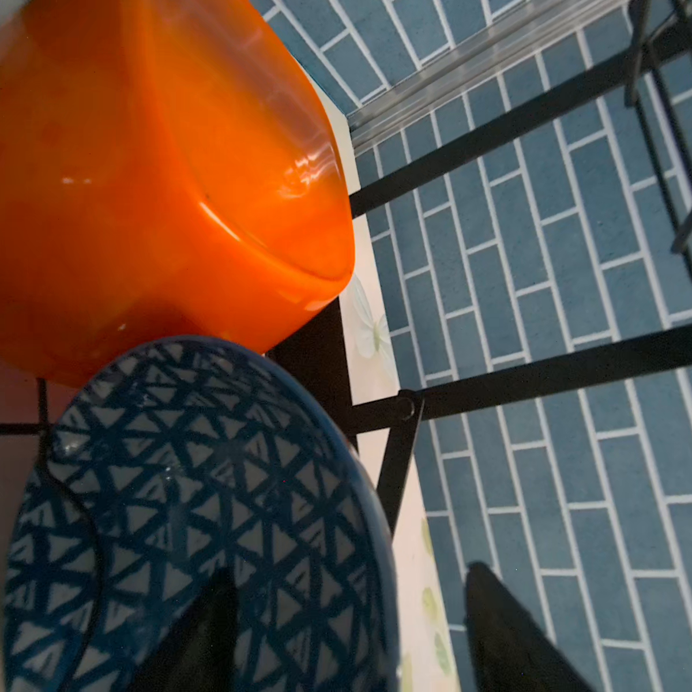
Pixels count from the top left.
**OK, so which way does the orange plastic bowl at pixel [135, 198] need to be slid to line up with the gripper, left or right in this view?**
right

**Measured from the camera, is the orange plastic bowl at pixel [135, 198] farther or closer than the blue-patterned bowl at pixel [208, 465]?**
closer

**From the gripper, is the blue-patterned bowl at pixel [208, 465] toward the left or right edge of the image?**
left

**To get to the blue-patterned bowl at pixel [208, 465], does the orange plastic bowl at pixel [135, 198] need to travel up or down in the frame?**
down

